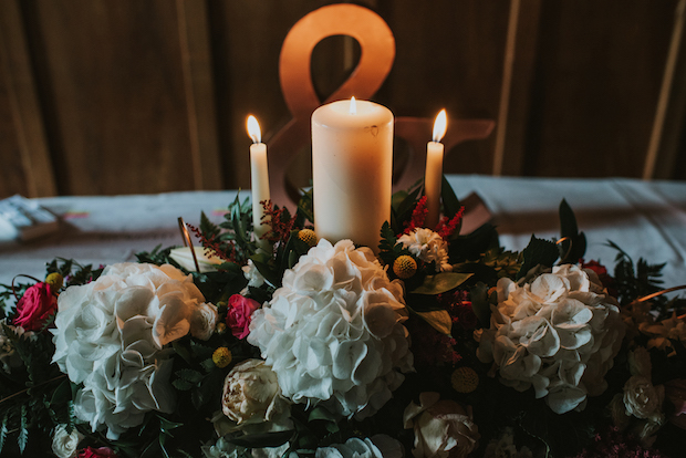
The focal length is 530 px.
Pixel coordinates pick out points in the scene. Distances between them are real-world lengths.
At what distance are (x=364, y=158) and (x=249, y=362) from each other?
0.71 ft

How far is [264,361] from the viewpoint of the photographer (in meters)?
0.50

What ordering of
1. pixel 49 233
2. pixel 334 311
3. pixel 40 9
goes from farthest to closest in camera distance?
pixel 40 9 > pixel 49 233 > pixel 334 311

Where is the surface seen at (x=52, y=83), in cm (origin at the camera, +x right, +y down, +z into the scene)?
(-107, -53, 195)

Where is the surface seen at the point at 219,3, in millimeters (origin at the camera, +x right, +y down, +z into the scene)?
(-425, -776, 1826)

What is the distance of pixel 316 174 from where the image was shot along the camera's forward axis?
519mm

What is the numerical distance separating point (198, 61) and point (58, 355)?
1.56 meters

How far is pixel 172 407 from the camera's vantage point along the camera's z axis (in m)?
0.49

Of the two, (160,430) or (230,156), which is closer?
(160,430)

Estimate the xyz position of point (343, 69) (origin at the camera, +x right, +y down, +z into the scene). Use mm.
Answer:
(2, -569, 1886)

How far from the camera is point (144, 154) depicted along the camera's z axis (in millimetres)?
2064

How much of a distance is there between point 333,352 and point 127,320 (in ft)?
0.64

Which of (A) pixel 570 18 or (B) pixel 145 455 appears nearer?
(B) pixel 145 455

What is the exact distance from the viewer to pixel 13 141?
2014 mm

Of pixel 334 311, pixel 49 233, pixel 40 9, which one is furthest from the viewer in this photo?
pixel 40 9

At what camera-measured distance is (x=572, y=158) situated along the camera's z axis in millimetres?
2078

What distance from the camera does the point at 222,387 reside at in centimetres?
49

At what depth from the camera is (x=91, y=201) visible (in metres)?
1.30

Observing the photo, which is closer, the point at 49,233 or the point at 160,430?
the point at 160,430

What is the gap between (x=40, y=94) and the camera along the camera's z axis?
1955mm

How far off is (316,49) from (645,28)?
3.76 feet

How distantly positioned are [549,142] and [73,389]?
6.34 ft

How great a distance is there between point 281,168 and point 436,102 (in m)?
1.09
